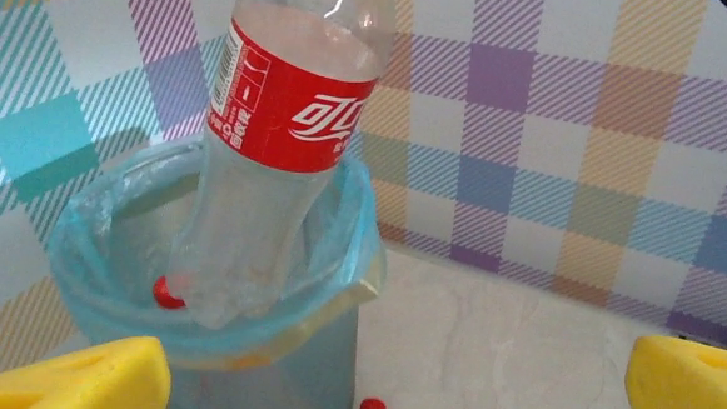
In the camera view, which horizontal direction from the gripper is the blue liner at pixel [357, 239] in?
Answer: Left.
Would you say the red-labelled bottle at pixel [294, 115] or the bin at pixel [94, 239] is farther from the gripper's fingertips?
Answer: The bin.
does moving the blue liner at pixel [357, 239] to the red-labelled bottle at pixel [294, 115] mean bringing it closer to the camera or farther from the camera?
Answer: Closer.
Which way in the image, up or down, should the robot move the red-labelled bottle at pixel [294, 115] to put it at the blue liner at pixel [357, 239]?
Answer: Down.
